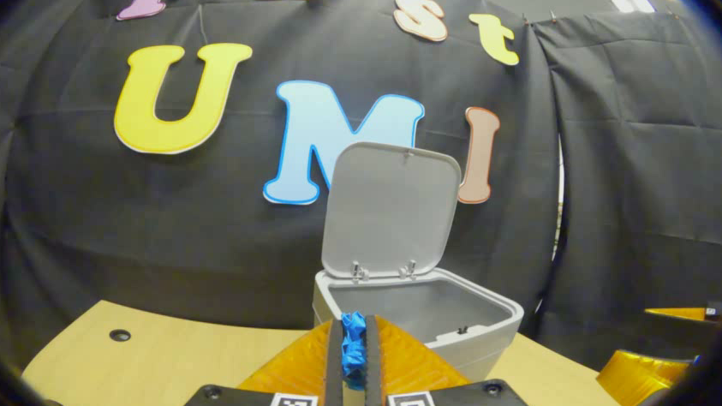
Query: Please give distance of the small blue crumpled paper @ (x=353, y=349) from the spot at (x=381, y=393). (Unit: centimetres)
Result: Best guess: 4.6 centimetres.
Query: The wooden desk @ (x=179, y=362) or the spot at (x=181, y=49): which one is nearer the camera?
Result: Should be the wooden desk @ (x=179, y=362).
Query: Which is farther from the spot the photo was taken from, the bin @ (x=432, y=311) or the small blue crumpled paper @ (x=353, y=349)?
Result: It's the bin.
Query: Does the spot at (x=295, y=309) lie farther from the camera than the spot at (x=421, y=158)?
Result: Yes.
